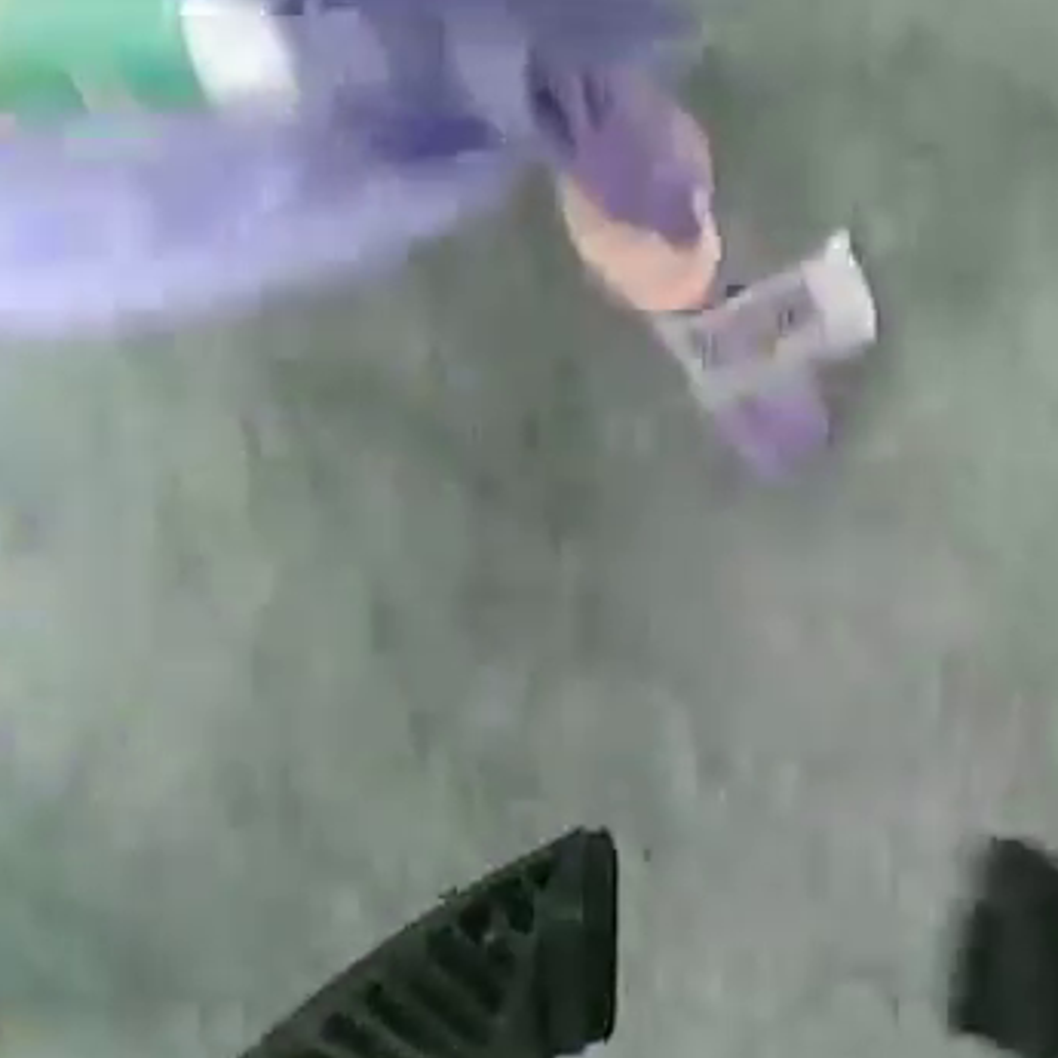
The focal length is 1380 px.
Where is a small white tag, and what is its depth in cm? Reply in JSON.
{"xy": [801, 317], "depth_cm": 26.8}
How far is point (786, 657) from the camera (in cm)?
26.9
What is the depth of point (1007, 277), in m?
0.27
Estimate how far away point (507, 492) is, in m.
0.27
